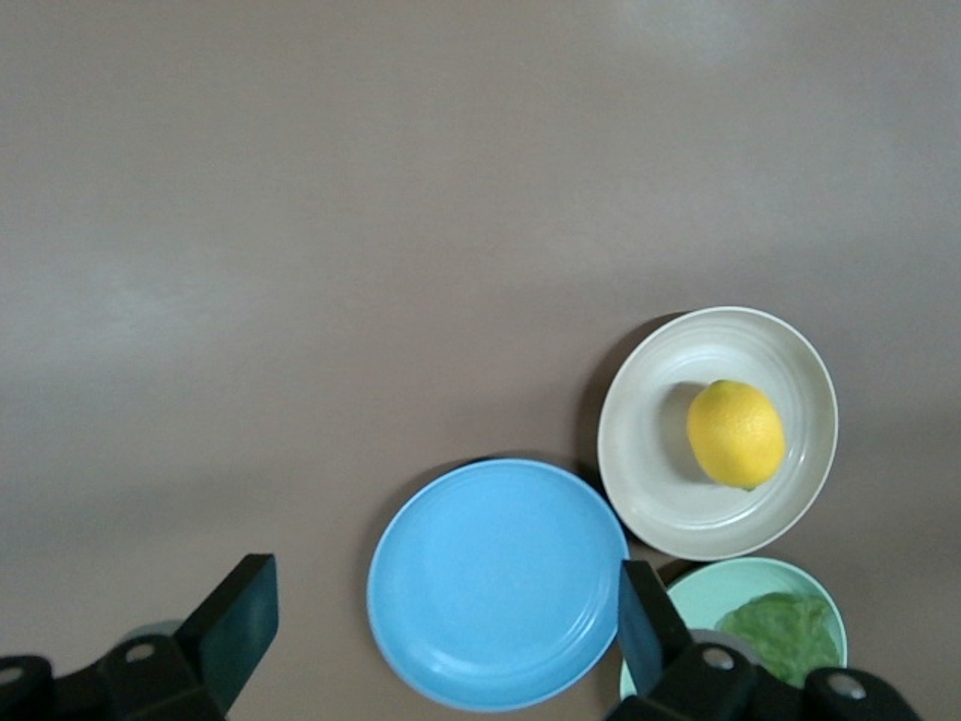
[request] Q: lateral offset of the lemon at (735, 434) from the end effector's fingertips.
A: left: 18.2 cm
B: right: 18.2 cm
[reply] B: right: 18.2 cm
[request] Depth of the lemon at (735, 434) from the viewer?
A: 80.8 cm
B: 163.4 cm
C: 40.0 cm
[reply] C: 40.0 cm
